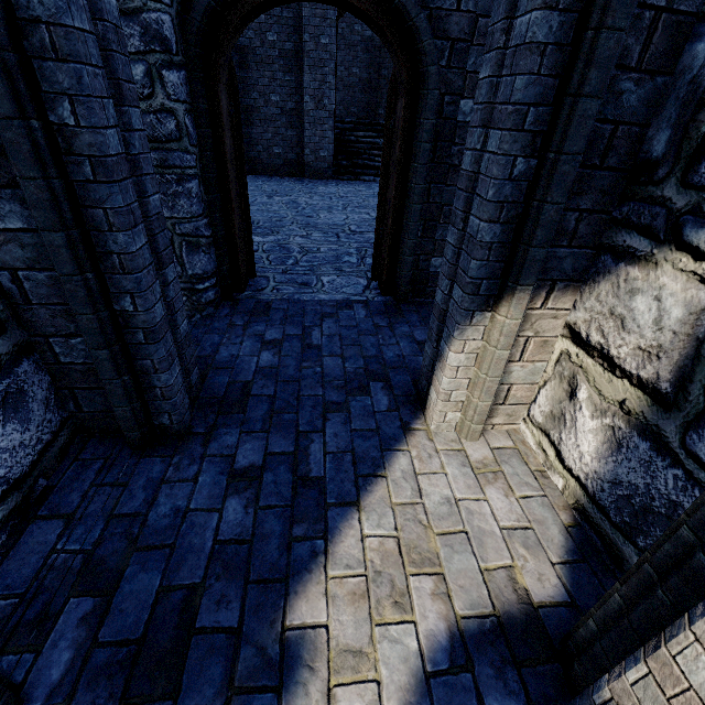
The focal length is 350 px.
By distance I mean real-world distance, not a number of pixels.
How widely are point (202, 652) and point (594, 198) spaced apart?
2640mm

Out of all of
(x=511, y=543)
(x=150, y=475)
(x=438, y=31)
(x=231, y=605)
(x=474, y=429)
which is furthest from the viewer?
(x=438, y=31)

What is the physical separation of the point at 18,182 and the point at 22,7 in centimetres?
60

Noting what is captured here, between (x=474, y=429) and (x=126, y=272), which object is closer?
(x=126, y=272)

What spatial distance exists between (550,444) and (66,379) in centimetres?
291

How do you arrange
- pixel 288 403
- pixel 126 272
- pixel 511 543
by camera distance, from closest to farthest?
pixel 126 272, pixel 511 543, pixel 288 403

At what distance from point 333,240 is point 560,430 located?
512 cm

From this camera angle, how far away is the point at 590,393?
1891mm

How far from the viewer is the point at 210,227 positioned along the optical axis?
359cm

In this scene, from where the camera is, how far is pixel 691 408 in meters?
1.38

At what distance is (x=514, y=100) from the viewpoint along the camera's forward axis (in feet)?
4.82

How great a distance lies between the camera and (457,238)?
2.13 m

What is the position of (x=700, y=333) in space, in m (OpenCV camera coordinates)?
(1.33, -0.07, 1.35)

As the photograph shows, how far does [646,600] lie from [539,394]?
1.40 m

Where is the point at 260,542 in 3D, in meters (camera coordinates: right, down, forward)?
(-0.46, 0.96, 1.77)

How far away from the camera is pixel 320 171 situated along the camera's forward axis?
12.6m

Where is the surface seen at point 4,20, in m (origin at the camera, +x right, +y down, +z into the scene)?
(-1.16, -1.11, 1.17)

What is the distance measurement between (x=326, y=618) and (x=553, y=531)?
4.19ft

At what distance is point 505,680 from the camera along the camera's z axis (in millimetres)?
1382

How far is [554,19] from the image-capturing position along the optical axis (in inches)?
52.1

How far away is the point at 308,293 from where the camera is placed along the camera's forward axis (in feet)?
14.2

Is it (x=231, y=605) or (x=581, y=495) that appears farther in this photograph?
(x=581, y=495)

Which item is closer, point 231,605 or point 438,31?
point 231,605
